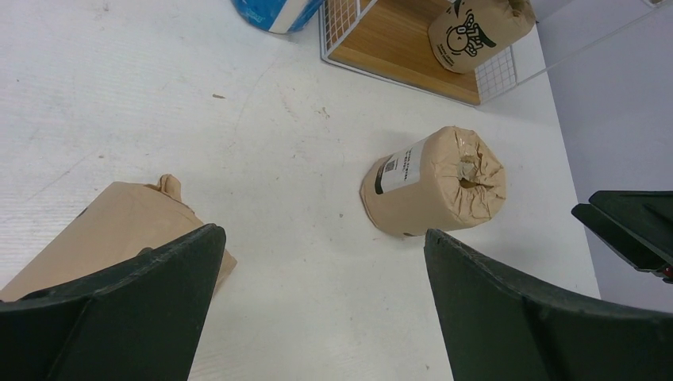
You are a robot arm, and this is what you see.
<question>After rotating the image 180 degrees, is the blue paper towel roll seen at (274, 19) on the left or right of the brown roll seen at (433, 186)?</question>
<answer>Right.</answer>
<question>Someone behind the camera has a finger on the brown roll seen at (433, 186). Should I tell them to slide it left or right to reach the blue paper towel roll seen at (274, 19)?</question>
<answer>Left.</answer>
